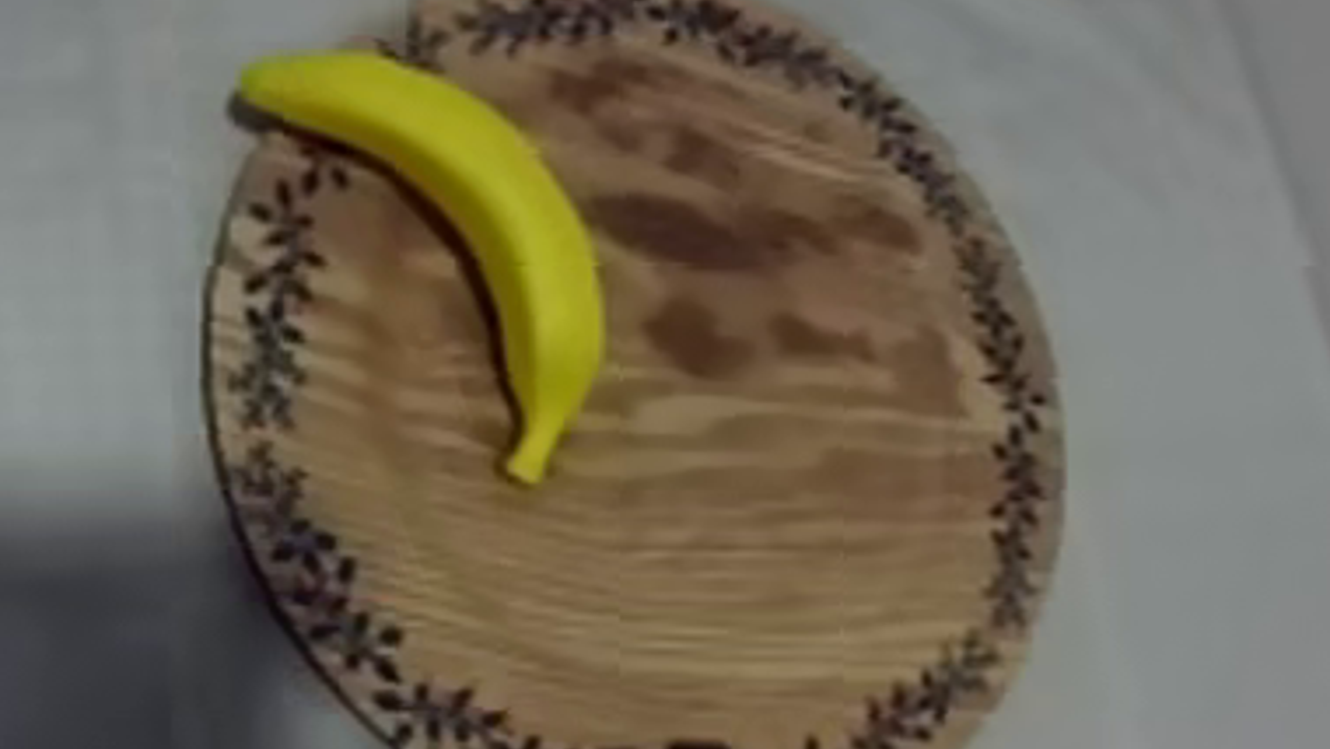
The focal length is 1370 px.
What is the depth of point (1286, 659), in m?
0.548
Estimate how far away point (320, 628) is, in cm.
35.6
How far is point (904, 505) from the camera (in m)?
0.463
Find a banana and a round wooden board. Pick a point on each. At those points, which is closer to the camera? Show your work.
Banana: pixel (362, 99), depth ≈ 36.6 cm
Round wooden board: pixel (754, 586), depth ≈ 43.0 cm
Depths: 36.6 < 43.0
Answer: banana
